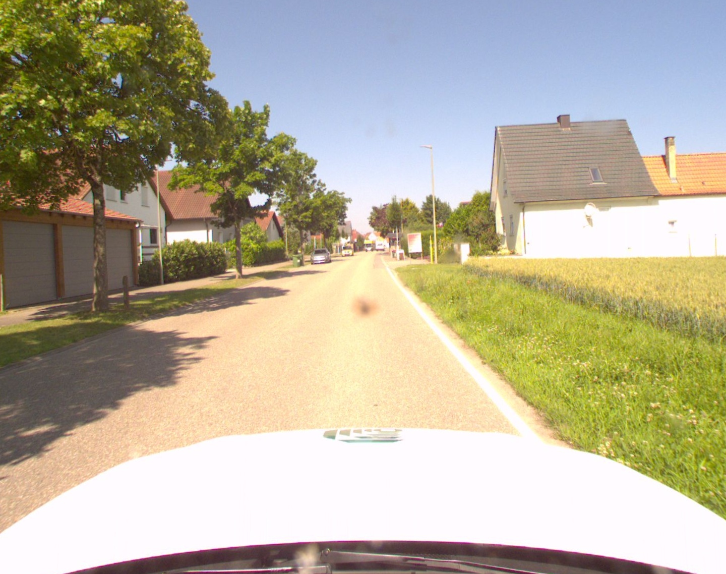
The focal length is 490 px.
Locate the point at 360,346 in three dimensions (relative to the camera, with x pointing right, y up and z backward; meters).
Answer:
(-0.04, -0.88, -7.55)

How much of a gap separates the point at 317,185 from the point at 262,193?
72.2 ft

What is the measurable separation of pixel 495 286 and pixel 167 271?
1791 cm

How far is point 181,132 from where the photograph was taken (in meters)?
11.8

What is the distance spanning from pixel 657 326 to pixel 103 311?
40.6 feet

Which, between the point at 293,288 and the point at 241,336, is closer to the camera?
the point at 241,336

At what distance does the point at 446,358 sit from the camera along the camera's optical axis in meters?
6.70

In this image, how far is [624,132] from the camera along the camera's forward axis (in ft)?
113

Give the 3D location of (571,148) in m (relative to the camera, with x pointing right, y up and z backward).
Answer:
(14.86, 9.78, -34.30)

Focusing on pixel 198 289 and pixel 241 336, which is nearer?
pixel 241 336

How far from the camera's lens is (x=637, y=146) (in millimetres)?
33920

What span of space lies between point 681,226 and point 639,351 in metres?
31.9

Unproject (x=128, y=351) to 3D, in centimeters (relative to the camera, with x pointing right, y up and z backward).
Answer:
(-372, -100, -783)

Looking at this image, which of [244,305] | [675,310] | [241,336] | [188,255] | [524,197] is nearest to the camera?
[675,310]

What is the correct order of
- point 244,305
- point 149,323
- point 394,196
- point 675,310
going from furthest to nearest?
point 394,196 > point 244,305 > point 149,323 > point 675,310

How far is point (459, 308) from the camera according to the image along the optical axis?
30.2 ft

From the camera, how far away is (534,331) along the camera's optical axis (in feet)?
24.2

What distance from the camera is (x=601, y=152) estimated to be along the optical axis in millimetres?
33929

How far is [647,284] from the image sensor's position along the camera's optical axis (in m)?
10.1

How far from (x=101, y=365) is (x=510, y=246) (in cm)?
3257

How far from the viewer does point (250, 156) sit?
2303 cm

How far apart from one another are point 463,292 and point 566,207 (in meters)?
24.2

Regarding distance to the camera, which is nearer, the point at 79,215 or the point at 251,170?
the point at 79,215
